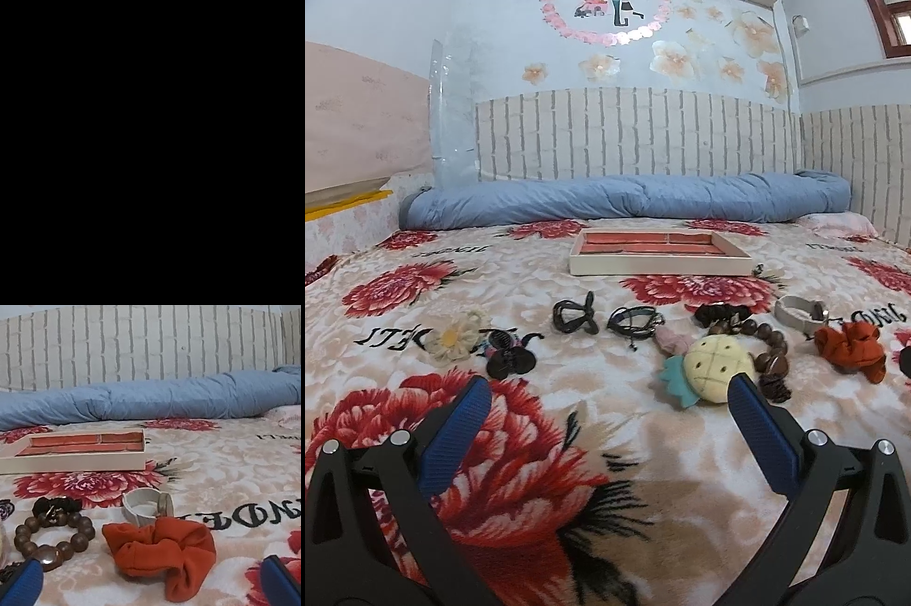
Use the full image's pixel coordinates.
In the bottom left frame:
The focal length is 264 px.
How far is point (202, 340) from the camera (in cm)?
133.2
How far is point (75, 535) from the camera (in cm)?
26.2
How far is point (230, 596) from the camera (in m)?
0.18
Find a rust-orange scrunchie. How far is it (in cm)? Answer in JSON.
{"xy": [165, 552], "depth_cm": 19.0}
